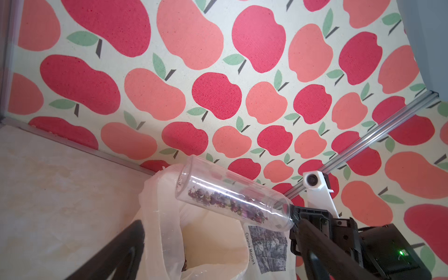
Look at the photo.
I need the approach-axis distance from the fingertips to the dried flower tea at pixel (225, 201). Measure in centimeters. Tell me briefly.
7.2 cm in the pointing direction.
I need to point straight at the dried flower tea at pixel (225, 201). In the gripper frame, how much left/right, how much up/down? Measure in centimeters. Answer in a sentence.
It's 0.5 cm right and 6.0 cm down.
